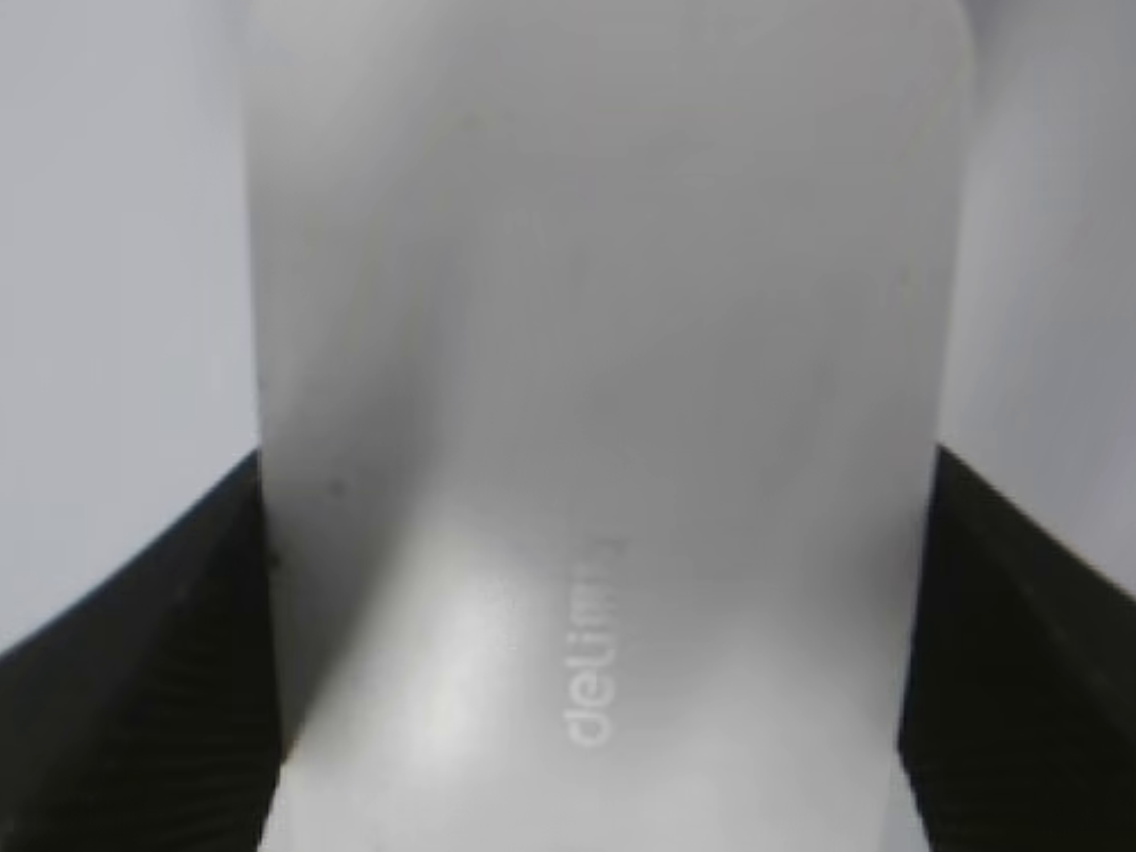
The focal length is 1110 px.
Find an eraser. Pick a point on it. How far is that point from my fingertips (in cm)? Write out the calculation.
Where the fingertips would meet: at (591, 514), depth ≈ 12.1 cm
Eraser: at (597, 345), depth ≈ 9.5 cm
Ahead = object depth − fingertip depth = 9.5 − 12.1 = -2.6 cm
Right of the fingertips ≈ 0.1 cm
Down from the fingertips ≈ -2.0 cm
Total distance = √(ahead² + right² + down²) = √((-2.6)² + 0.1² + (-2.0)²) = 3.3 cm
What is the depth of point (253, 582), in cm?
9.7
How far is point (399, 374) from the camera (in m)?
0.096
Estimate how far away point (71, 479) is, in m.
0.216
